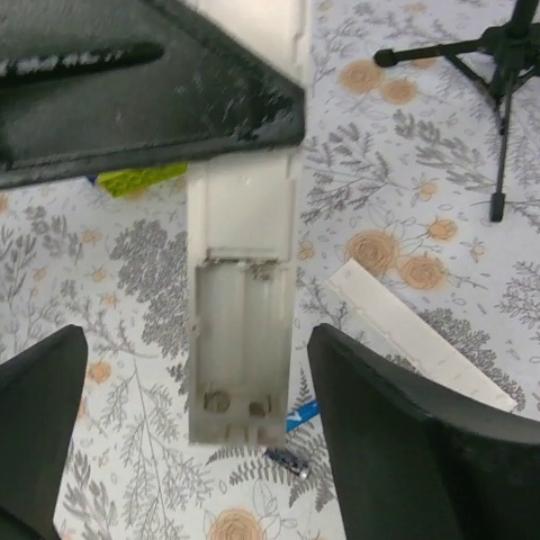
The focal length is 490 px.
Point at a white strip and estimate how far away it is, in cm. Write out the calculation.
Position in the image: (428, 351)
Edge pixels: (407, 359), (433, 329)
Span in pixels = √((433 - 407)² + (359 - 329)²) = 40 px
Physical span ≈ 2.9 cm
Depth = focal length · physical span / span in pixels = 490 · 2.9 / 40 = 35.5 cm
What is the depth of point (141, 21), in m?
0.102
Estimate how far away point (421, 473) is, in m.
0.075
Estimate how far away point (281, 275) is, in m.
0.128
